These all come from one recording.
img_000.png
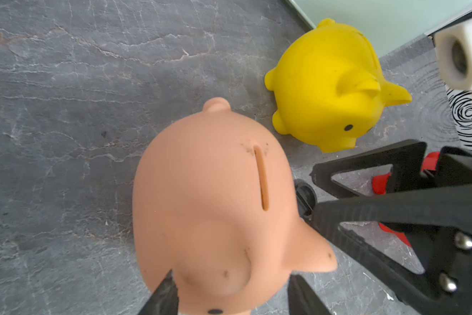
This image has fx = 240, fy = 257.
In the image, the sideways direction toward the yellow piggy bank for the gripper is right.
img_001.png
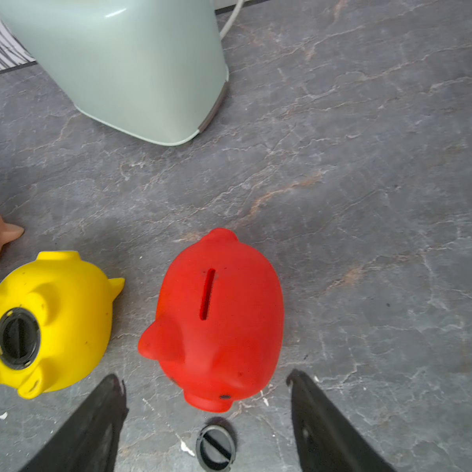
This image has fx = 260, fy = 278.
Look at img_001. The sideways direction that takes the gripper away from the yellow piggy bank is right.
